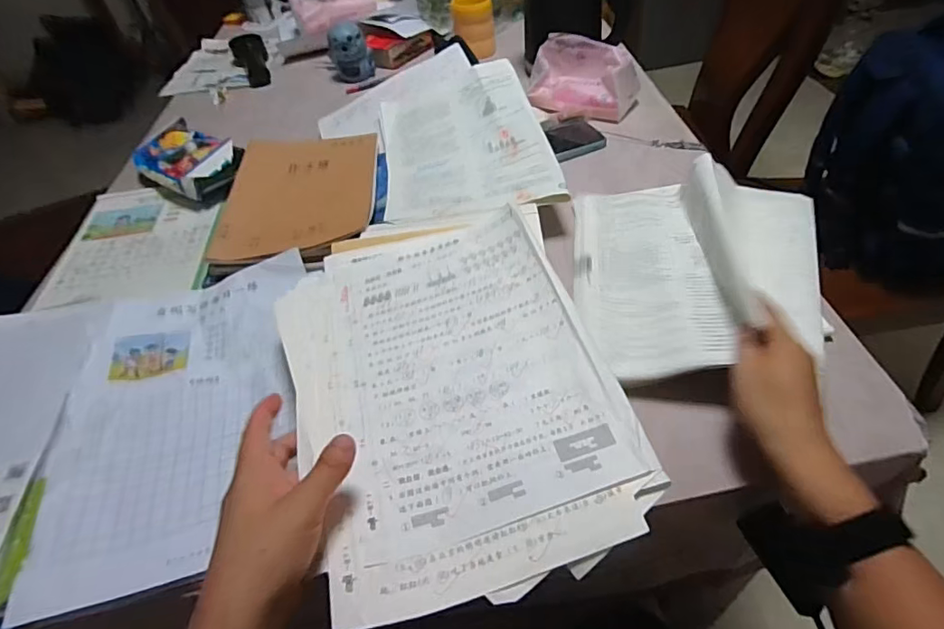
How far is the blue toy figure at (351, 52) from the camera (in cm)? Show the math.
Edge pixels: (338, 22), (361, 82)
Actual span ≈ 11.5 cm
Apparent span = √((361 − 338)² + (82 − 22)²) = 64 px
Focal length ≈ 510 px
Distance = focal length × actual span ÷ apparent span = 510 × 11.5 ÷ 64 = 91.6 cm
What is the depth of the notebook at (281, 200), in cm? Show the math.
Edge pixels: (224, 202), (374, 201)
Actual span ≈ 18.4 cm
Apparent span = √((374 − 224)² + (202 − 201)²) = 150 px
Distance = focal length × actual span ÷ apparent span = 510 × 18.4 ÷ 150 = 62.6 cm
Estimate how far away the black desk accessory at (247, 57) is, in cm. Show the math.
Edge pixels: (244, 34), (260, 87)
Actual span ≈ 10.7 cm
Apparent span = √((260 − 244)² + (87 − 34)²) = 55 px
Distance = focal length × actual span ÷ apparent span = 510 × 10.7 ÷ 55 = 99.2 cm
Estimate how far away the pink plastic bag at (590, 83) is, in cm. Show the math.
Edge pixels: (531, 68), (639, 92)
Actual span ≈ 16.9 cm
Apparent span = √((639 − 531)² + (92 − 68)²) = 111 px
Distance = focal length × actual span ÷ apparent span = 510 × 16.9 ÷ 111 = 77.6 cm
